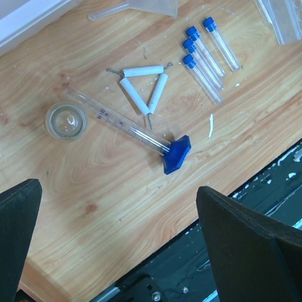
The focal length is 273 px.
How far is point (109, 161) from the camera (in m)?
0.368
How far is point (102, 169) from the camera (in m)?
0.367
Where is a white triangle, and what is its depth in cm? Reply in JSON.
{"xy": [146, 85], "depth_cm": 36.3}
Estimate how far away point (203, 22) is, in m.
0.366
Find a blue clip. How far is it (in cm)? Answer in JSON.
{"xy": [177, 154], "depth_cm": 34.2}
